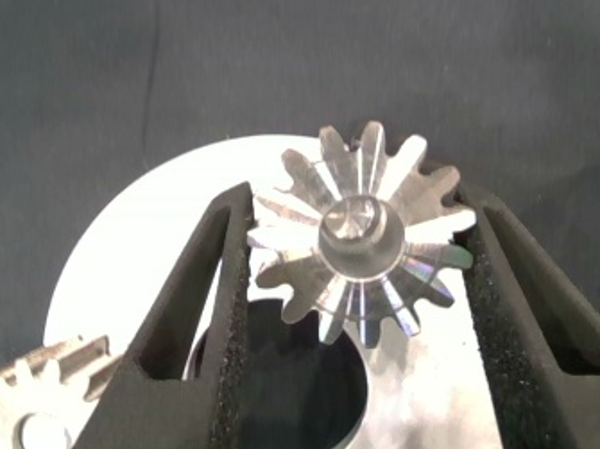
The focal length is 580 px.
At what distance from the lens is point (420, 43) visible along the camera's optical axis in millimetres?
157

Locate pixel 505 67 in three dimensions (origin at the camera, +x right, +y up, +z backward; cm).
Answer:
(5.5, 4.2, -15.5)

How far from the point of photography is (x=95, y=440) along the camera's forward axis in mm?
69

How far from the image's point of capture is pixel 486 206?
107mm

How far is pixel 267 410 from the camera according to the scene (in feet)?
0.538

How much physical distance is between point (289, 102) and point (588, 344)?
104 millimetres

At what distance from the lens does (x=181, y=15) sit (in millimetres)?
164

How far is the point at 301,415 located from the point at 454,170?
0.089m

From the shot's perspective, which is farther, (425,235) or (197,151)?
(197,151)

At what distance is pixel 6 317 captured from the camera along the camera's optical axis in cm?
17.6

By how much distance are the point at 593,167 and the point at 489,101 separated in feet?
0.107

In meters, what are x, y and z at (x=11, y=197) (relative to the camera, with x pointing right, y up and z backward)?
(-0.086, 0.008, -0.173)

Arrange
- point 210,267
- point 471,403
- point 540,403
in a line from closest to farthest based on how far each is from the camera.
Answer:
point 540,403
point 210,267
point 471,403

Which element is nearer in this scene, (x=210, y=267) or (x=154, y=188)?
(x=210, y=267)

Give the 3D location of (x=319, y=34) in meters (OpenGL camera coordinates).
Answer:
(0.005, 0.052, -0.160)

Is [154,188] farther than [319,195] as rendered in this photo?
Yes

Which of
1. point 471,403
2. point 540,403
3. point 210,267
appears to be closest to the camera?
point 540,403

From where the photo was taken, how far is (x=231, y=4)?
0.162 meters

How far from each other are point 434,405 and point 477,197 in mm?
69

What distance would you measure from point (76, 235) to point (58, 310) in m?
0.022

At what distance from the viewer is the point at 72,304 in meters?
0.165

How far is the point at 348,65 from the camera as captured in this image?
160 millimetres

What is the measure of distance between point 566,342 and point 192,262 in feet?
0.197
